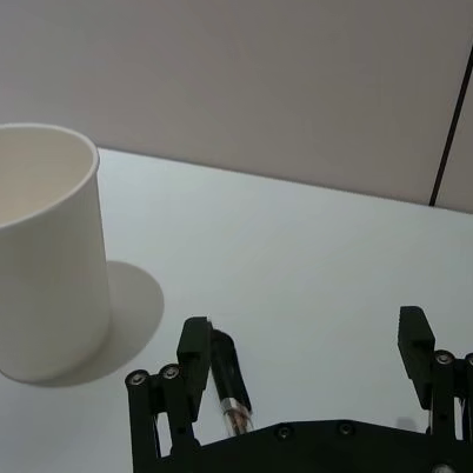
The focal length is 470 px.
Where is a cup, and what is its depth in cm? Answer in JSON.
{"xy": [20, 250], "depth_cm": 19.1}
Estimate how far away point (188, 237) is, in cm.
35.0
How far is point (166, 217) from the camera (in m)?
0.37
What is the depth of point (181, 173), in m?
0.41
